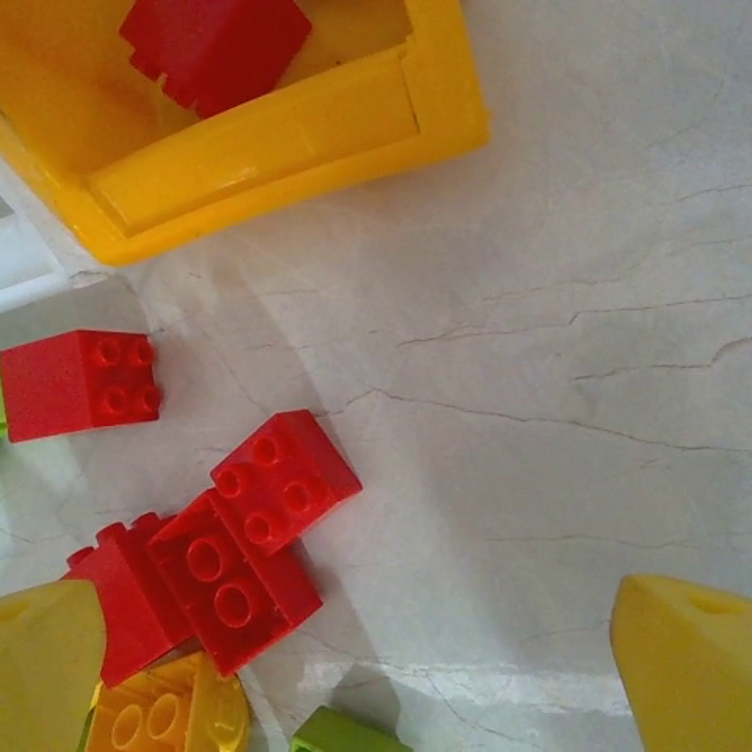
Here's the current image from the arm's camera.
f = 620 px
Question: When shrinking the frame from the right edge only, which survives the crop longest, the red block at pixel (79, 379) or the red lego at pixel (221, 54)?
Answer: the red block

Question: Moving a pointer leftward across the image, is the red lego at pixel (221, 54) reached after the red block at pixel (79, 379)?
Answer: no

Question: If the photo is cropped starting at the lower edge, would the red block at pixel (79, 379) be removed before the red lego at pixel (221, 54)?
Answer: yes

